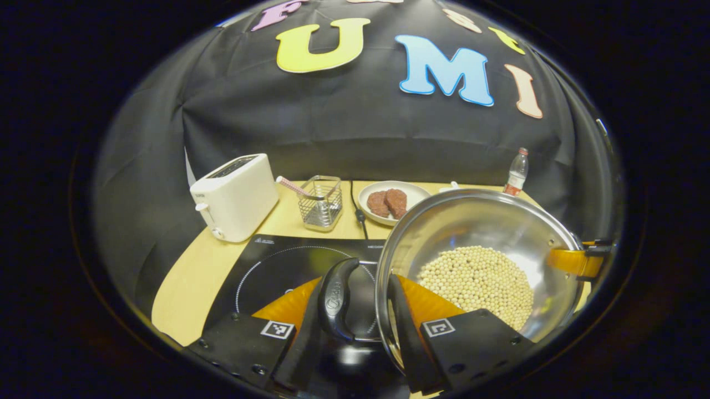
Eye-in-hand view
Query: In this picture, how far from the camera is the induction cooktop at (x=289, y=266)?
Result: ~26.0 cm
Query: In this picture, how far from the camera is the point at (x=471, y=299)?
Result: ~15.1 cm
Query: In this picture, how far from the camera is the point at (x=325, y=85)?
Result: ~46.3 cm
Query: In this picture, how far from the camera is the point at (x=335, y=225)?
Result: ~45.4 cm
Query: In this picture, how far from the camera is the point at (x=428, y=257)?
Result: ~21.1 cm
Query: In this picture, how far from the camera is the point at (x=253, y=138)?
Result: ~56.6 cm
